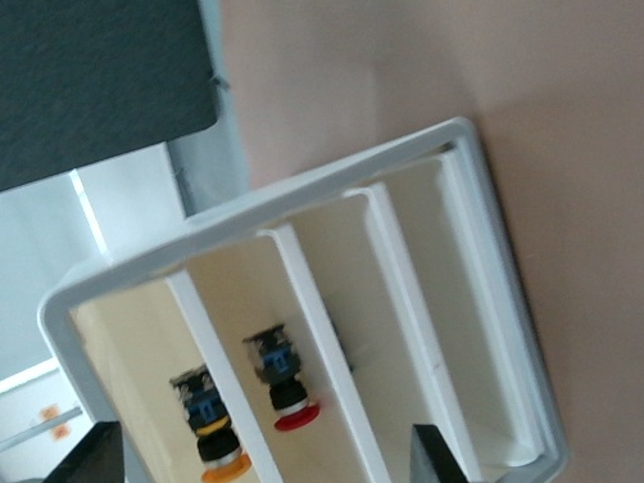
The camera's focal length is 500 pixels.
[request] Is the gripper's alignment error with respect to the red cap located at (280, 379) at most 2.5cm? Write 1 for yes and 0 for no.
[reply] 0
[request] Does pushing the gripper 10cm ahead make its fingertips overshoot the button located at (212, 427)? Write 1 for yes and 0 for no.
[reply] 0
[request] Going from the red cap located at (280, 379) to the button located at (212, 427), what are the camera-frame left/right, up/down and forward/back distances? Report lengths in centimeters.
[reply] Left by 4.4cm; down by 2.1cm; back by 4.9cm.
